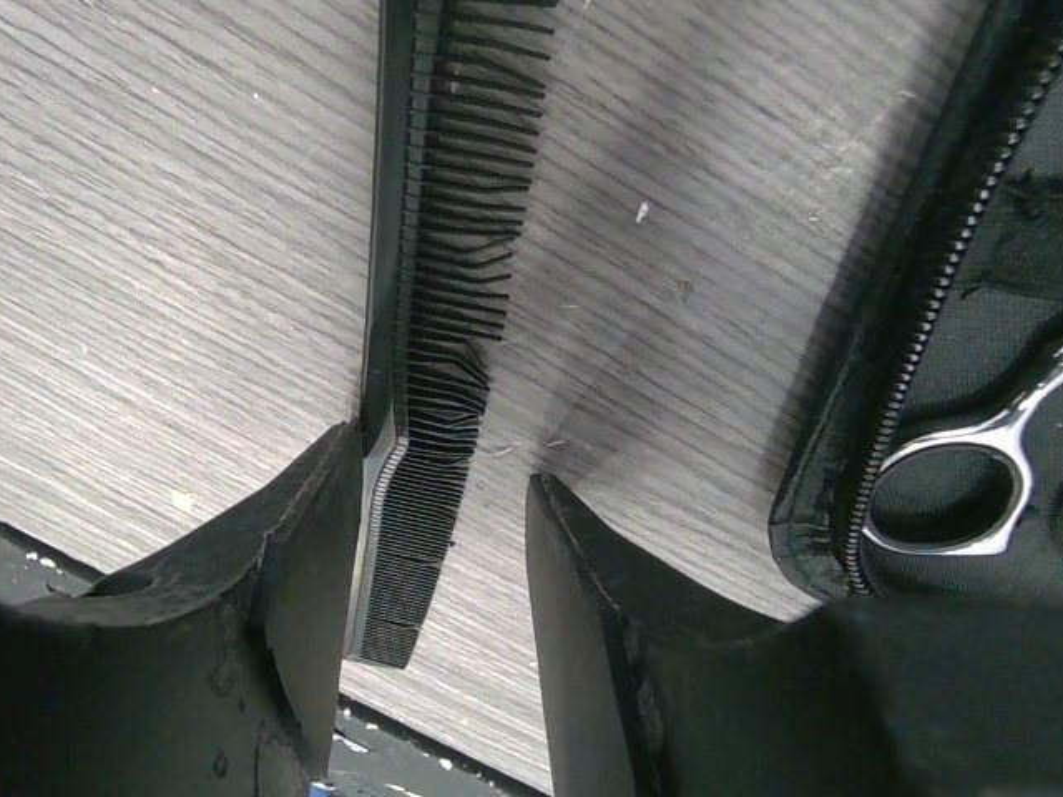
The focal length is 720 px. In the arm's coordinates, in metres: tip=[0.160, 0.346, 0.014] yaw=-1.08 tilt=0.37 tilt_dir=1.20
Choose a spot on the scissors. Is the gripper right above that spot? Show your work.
Scissors: at (995, 435)
Where the gripper would land: (442, 473)
Offset right in the image ~ 0.089 m
Offset up in the image ~ 0.034 m
Image right, in the arm's axes = (cos(yaw), sin(yaw)) = (cos(-1.08), sin(-1.08)) = (0.471, -0.882)
Image up, in the arm's axes = (-sin(yaw), cos(yaw)) = (0.882, 0.471)
Move = offset right * image right + offset up * image up = 0.089 * (0.471, -0.882) + 0.034 * (0.882, 0.471) = (0.072, -0.062) m
New position = tip + move = (0.160, 0.346) + (0.072, -0.062) = (0.232, 0.284) m
Length of the move = sqrt(0.072**2 + (-0.062)**2) = 0.095 m
Lined up (within 0.02 m)? 0.095 >= 0.02, so no
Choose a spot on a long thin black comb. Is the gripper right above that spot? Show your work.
Long thin black comb: at (462, 45)
Where the gripper would land: (442, 473)
Offset right in the image ~ 0.004 m
Offset up in the image ~ 0.083 m
Image right, in the arm's axes = (cos(yaw), sin(yaw)) = (cos(-1.08), sin(-1.08)) = (0.471, -0.882)
Image up, in the arm's axes = (-sin(yaw), cos(yaw)) = (0.882, 0.471)
Move = offset right * image right + offset up * image up = 0.004 * (0.471, -0.882) + 0.083 * (0.882, 0.471) = (0.075, 0.036) m
New position = tip + move = (0.160, 0.346) + (0.075, 0.036) = (0.235, 0.382) m
Length of the move = sqrt(0.075**2 + 0.036**2) = 0.083 m
Lined up (within 0.02 m)? 0.083 >= 0.02, so no
